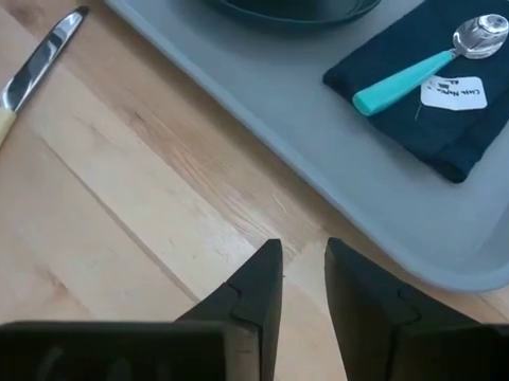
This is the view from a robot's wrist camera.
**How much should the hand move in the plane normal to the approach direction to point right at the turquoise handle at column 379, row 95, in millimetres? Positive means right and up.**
(+67, +34)

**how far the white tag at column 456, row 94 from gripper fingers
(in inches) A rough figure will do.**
9

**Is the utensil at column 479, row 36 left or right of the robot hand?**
right

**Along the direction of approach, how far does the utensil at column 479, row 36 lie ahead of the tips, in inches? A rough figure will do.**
9

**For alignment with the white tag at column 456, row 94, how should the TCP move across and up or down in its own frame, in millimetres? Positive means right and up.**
(+137, +33)

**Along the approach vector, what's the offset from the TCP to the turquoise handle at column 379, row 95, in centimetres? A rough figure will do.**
16

